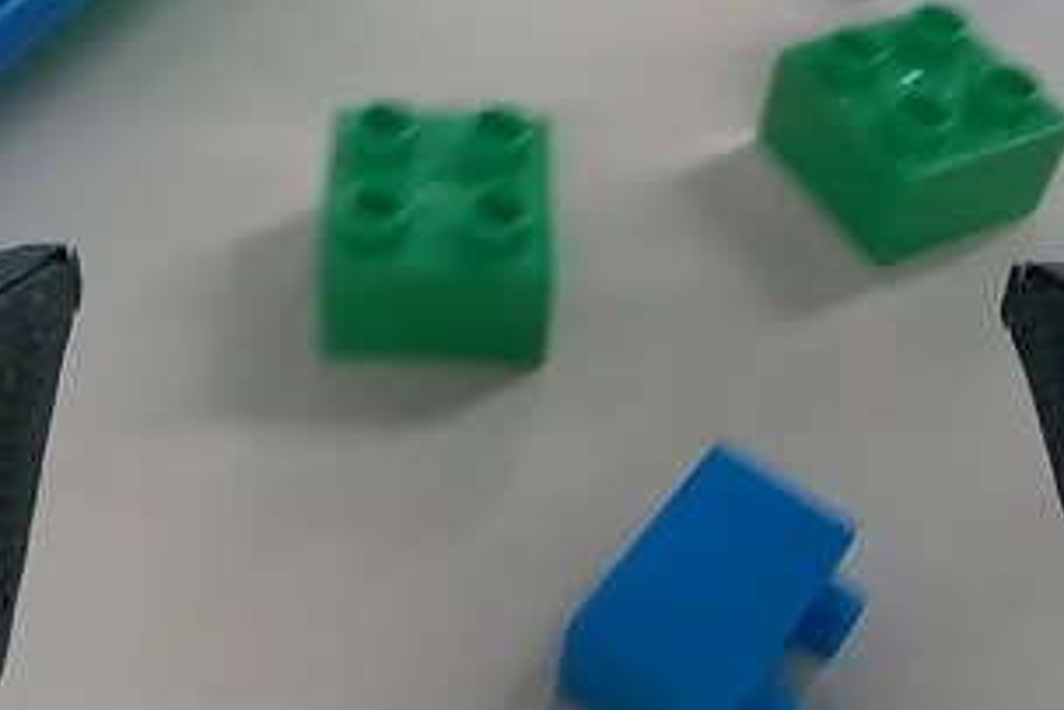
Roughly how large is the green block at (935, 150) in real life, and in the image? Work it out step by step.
True span ≈ 4.0 cm
Edges: (828, 35), (1002, 222)
Span in the image = √((1002 - 828)² + (222 - 35)²) = 255 px
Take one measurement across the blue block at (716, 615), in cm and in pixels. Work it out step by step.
True span ≈ 2.0 cm
Edges: (630, 552), (783, 663)
Span in the image = √((783 - 630)² + (663 - 552)²) = 189 px
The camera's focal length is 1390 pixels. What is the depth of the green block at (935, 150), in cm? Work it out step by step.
Depth = focal length × true span / span in the image = 1390 × 4.0 / 255 = 21.8 cm
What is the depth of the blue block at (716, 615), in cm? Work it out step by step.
Depth = focal length × true span / span in the image = 1390 × 2.0 / 189 = 14.7 cm
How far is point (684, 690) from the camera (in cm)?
14.6
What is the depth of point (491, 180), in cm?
19.8
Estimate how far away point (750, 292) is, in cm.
20.8
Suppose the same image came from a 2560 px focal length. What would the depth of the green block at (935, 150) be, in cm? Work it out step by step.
Depth = focal length × true span / span in the image = 2560 × 4.0 / 255 = 40.2 cm
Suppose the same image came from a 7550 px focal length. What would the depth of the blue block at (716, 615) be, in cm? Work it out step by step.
Depth = focal length × true span / span in the image = 7550 × 2.0 / 189 = 79.9 cm
